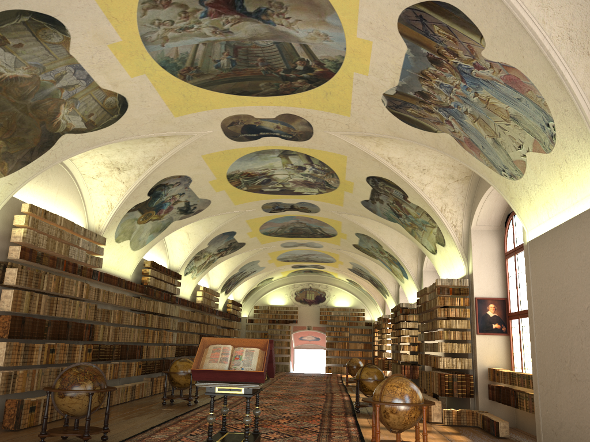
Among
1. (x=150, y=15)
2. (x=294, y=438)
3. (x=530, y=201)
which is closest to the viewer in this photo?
(x=150, y=15)

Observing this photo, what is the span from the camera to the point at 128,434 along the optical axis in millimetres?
10381

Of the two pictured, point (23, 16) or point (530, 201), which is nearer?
point (23, 16)

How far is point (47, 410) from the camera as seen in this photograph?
9076 mm

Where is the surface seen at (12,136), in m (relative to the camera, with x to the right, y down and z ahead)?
(-5.59, -1.88, 10.10)

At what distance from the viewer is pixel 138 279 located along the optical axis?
63.7ft

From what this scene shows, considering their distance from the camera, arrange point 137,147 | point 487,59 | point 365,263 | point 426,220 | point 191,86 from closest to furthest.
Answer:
point 487,59 → point 191,86 → point 137,147 → point 426,220 → point 365,263

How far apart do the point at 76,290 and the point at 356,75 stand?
356 inches

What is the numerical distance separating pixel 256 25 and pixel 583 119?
5591 mm

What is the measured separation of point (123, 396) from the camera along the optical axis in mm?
15503

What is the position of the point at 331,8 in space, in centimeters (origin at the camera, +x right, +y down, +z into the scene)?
(60, -367, 842)

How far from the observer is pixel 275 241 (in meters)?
27.6

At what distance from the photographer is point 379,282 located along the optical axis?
101 feet

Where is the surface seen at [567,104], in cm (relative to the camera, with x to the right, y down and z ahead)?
(381, -177, 713)

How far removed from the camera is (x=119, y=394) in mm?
15219

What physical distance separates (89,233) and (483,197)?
420 inches

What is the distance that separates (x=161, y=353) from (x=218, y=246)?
613 centimetres

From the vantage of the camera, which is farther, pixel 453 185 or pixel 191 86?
pixel 453 185

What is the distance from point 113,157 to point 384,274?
1909 centimetres

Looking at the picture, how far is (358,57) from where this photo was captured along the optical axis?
31.4ft

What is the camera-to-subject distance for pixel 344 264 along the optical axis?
32.5m

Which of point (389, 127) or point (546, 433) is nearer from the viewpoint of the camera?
point (546, 433)

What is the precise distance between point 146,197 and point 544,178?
1141cm
